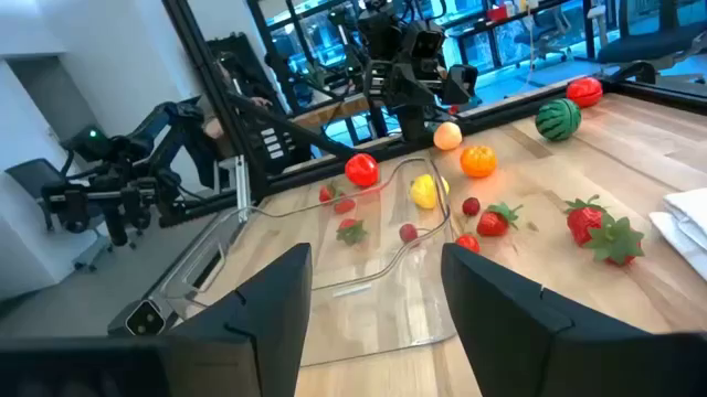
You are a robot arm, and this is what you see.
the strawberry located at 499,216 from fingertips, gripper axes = 151 mm to the right / 100 mm down / 260 mm forward.
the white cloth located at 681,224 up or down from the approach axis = Down.
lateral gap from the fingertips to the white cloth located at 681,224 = 262 mm to the right.
